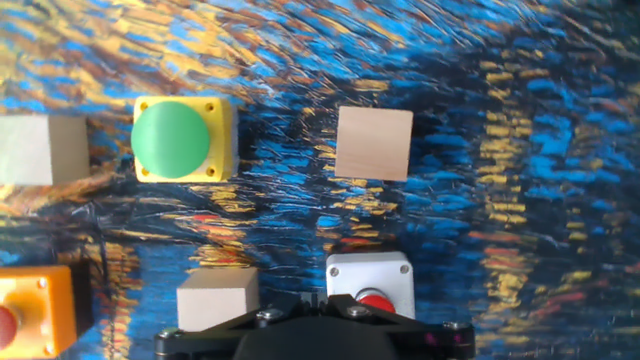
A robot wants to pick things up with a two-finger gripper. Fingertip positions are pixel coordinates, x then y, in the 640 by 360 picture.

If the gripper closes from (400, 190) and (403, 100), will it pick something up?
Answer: Yes

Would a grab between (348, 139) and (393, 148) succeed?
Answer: No

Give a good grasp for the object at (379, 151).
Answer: [[324, 139], [416, 147]]

